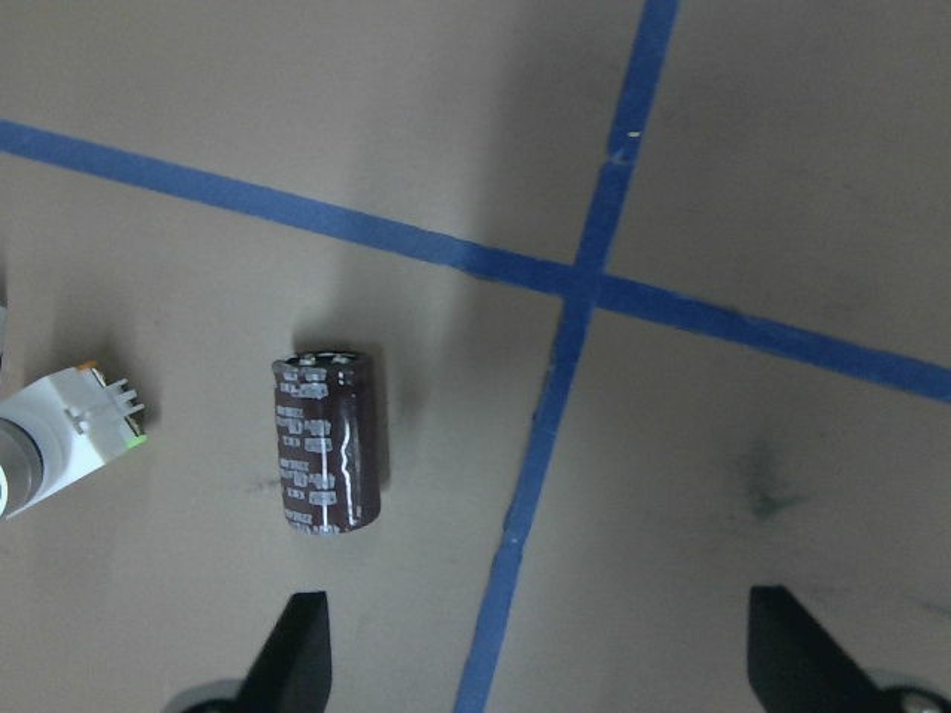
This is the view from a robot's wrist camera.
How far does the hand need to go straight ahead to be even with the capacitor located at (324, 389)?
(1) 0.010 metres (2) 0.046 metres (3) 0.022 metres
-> 2
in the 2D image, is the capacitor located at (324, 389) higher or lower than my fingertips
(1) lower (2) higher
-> 2
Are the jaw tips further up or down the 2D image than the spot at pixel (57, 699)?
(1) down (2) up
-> 2
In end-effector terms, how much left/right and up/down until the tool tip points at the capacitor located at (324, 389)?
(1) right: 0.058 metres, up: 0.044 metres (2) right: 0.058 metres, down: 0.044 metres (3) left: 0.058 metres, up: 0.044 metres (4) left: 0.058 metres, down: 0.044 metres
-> 3
